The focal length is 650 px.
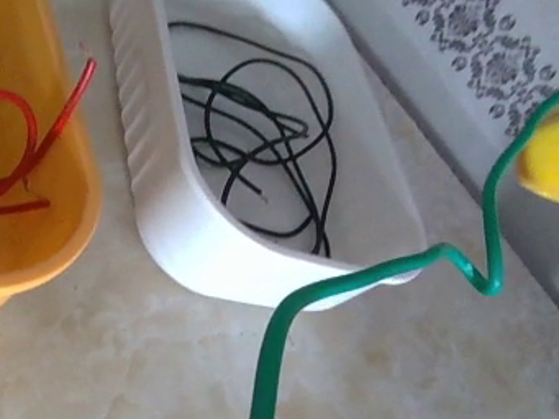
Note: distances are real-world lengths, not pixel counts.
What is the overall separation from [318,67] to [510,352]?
25.7cm

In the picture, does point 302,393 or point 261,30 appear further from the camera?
point 261,30

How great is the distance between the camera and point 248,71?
467 millimetres

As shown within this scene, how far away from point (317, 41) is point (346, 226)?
5.63 inches

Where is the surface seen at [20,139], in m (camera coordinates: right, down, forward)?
(-0.110, -0.030, 0.269)

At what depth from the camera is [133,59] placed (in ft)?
1.12

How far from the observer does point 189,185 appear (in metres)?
0.27

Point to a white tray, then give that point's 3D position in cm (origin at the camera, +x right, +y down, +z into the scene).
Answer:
[215,269], at (-2.9, 2.7, 29.3)

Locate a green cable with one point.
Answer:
[269, 367]

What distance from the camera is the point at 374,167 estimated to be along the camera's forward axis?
1.319 feet

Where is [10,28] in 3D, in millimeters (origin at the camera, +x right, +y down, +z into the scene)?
(-118, -79, 280)

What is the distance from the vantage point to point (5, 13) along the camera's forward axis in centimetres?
28.4

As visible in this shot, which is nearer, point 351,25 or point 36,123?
point 36,123

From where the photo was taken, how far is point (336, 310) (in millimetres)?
387

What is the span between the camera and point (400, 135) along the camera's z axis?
22.90 inches

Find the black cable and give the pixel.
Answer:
[323, 162]

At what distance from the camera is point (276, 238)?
384mm

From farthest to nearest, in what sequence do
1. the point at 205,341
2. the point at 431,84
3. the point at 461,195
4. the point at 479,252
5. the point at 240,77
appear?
the point at 431,84
the point at 461,195
the point at 479,252
the point at 240,77
the point at 205,341

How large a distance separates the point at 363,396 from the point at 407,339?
71 mm

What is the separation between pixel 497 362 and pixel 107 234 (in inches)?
12.23
